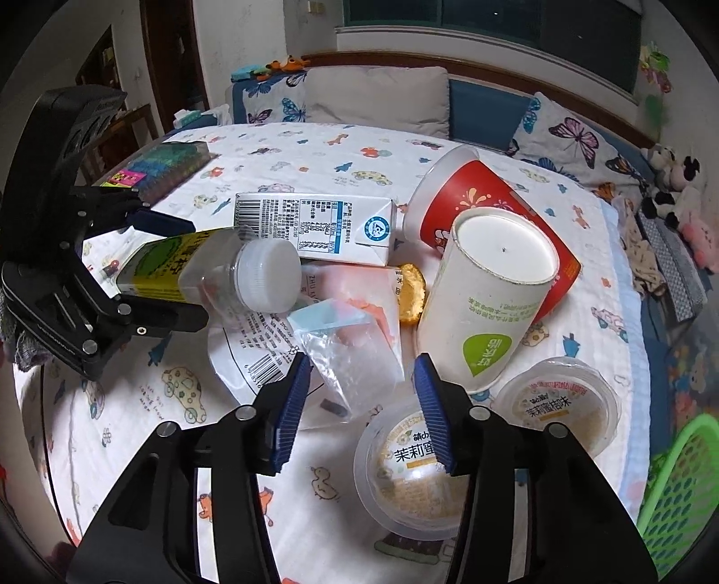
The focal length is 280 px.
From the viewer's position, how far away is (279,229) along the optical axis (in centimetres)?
16.6

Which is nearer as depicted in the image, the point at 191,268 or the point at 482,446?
the point at 482,446

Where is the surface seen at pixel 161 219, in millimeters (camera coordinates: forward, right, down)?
(166, -152, -53)

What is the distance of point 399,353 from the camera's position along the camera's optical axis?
0.13 m

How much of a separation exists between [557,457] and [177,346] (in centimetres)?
22.2

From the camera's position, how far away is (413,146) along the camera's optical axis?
372 millimetres

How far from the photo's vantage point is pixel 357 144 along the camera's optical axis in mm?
377

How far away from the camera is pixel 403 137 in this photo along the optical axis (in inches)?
15.73

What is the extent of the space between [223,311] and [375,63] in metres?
1.53

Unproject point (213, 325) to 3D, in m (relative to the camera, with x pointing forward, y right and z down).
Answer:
(0.137, -0.082, 0.020)

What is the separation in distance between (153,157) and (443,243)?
1.644 feet

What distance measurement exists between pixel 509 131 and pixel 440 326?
3.523 ft

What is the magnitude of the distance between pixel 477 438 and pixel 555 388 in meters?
0.06

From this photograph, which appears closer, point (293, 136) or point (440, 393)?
point (440, 393)

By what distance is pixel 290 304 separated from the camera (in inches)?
5.43

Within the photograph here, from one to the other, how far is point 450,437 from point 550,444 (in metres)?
0.03

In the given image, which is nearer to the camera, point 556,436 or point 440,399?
point 556,436

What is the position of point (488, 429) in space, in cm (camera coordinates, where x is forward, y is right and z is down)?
(6.6, 3.6, 4.0)

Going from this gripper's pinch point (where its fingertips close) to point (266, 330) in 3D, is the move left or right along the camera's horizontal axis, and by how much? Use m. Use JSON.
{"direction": "left", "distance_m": 0.050}

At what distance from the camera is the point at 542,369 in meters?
0.10

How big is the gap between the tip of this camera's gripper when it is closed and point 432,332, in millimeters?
40

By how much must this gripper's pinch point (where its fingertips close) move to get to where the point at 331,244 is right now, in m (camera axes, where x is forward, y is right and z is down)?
(0.035, -0.019, -0.064)

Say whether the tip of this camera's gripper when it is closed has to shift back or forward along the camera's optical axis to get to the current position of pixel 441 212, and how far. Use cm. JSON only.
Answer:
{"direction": "forward", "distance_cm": 3.7}

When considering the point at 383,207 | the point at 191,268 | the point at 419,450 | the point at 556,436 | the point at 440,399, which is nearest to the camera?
the point at 556,436

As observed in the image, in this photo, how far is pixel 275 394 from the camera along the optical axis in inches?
3.41

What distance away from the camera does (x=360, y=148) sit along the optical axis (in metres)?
0.37

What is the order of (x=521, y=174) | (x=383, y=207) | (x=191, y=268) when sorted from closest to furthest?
(x=191, y=268) < (x=383, y=207) < (x=521, y=174)
